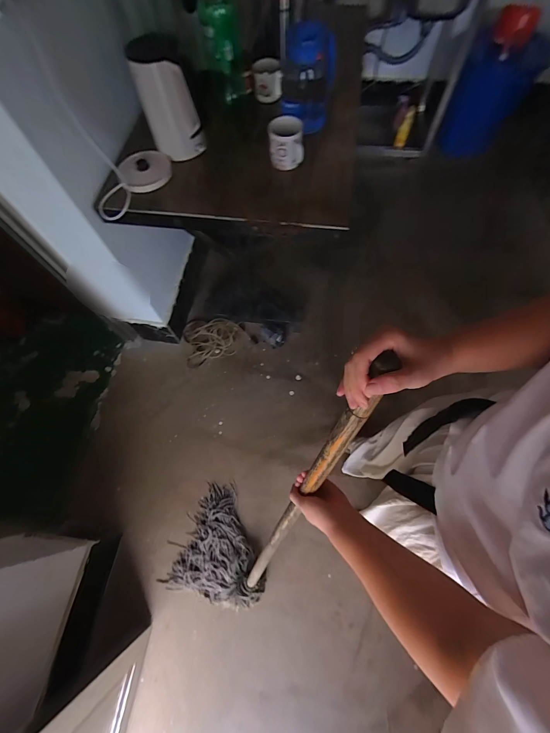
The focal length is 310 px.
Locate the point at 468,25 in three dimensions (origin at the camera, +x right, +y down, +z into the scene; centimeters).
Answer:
(93.3, -164.5, 147.7)

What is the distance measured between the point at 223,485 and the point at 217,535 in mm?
181

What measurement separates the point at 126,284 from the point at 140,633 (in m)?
1.218

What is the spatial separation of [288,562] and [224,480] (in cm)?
38.6

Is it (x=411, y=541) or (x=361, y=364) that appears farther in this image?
(x=411, y=541)

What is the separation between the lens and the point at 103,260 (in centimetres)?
103.8

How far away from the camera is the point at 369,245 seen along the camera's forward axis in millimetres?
1477

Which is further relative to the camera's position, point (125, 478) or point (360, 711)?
point (125, 478)

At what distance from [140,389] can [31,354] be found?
1.880 ft

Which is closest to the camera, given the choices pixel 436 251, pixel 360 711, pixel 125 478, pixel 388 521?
pixel 388 521

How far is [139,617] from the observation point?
106.1cm

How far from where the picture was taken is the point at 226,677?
1.040 metres

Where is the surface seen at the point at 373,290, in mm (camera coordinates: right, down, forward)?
(554, -424, 1716)

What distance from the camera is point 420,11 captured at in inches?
53.24

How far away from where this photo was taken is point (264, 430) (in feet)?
4.424

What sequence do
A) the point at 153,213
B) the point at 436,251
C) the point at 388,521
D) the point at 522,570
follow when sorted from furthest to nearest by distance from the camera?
1. the point at 436,251
2. the point at 153,213
3. the point at 388,521
4. the point at 522,570

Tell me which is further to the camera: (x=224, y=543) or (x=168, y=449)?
(x=168, y=449)

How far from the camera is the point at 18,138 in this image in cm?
65.3

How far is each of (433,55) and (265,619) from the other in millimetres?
2858

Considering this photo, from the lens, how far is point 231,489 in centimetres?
124.1

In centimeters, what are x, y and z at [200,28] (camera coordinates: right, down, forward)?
(-18.5, -83.5, 75.6)

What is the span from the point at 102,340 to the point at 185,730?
1527mm

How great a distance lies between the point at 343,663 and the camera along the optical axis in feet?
3.381
